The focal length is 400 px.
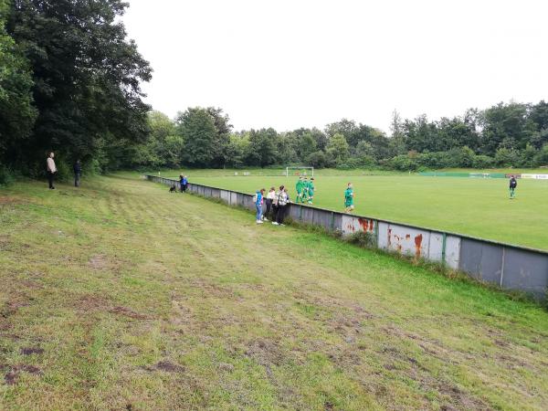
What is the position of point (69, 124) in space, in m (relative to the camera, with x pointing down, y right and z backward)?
(-4.77, -12.05, -23.59)

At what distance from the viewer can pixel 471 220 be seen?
18.1 m

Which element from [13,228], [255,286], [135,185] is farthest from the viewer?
[135,185]

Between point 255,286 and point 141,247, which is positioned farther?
point 141,247

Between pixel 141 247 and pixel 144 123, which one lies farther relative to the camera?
pixel 144 123

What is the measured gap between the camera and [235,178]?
67.8m

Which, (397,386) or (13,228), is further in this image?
(13,228)

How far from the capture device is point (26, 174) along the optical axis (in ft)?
79.4

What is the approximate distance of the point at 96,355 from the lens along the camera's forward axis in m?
4.76

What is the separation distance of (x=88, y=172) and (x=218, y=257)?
34.6 metres

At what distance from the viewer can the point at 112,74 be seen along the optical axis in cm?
2492

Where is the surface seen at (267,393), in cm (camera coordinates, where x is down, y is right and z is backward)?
(207, -8, -441)

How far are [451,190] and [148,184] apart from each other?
3272 centimetres

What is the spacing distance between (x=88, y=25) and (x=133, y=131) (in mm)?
6649

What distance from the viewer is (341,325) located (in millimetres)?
6617

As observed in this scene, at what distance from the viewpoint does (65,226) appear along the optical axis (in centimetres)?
1212

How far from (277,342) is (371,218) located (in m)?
8.23

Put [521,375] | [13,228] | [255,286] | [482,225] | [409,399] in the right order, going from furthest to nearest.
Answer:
1. [482,225]
2. [13,228]
3. [255,286]
4. [521,375]
5. [409,399]

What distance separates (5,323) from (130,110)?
911 inches

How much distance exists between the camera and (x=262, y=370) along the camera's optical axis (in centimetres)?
488

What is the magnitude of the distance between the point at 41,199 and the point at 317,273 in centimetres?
1243

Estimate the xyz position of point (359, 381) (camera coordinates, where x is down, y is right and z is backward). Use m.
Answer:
(2.13, 1.03, -4.83)

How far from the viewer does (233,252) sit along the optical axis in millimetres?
11758
